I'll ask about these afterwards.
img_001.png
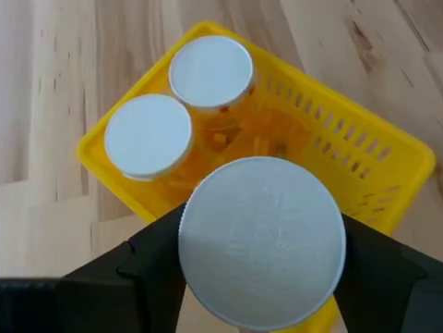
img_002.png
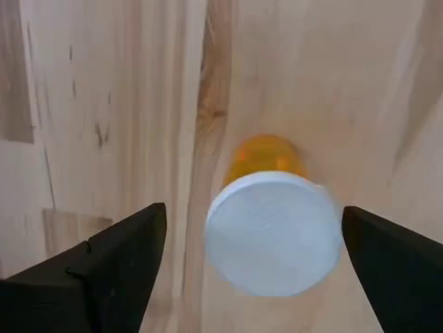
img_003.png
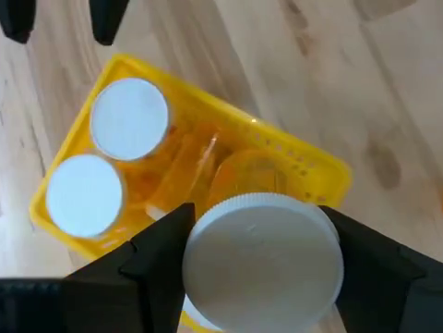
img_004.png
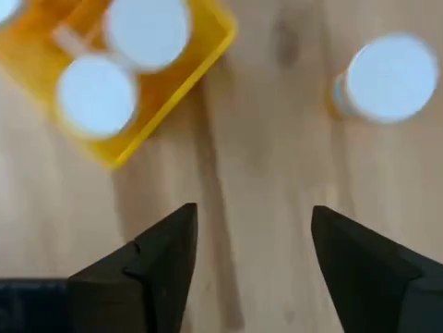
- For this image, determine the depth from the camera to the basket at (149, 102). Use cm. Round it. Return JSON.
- {"estimate_cm": 18}
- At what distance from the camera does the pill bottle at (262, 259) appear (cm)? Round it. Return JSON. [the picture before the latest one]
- {"estimate_cm": 8}
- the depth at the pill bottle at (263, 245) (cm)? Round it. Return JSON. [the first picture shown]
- {"estimate_cm": 8}
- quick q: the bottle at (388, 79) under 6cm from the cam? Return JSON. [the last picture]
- {"estimate": false}
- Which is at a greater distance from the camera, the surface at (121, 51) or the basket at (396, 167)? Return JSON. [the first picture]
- {"estimate": "surface at (121, 51)"}
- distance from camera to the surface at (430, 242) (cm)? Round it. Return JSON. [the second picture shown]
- {"estimate_cm": 7}
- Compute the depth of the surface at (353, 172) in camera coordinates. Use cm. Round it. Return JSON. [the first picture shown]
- {"estimate_cm": 18}
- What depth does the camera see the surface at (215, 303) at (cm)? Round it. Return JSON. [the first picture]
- {"estimate_cm": 7}
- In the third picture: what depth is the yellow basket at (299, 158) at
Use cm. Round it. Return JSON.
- {"estimate_cm": 16}
